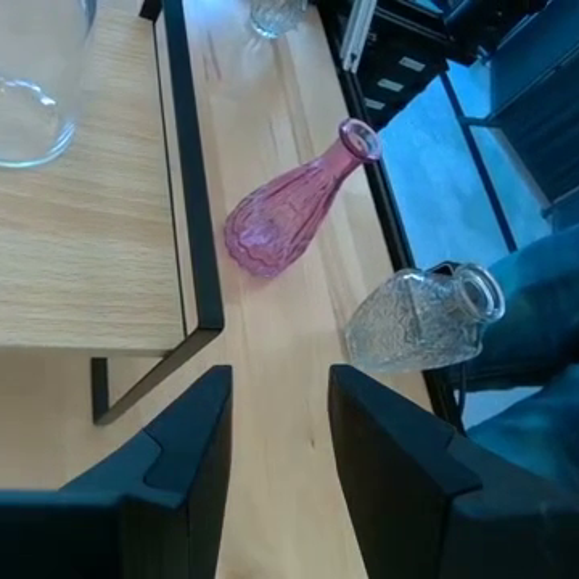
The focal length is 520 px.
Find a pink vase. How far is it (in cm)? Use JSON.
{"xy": [274, 222], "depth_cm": 40.8}
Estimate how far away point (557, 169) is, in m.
2.530
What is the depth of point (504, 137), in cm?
277.7
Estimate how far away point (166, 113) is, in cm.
25.7
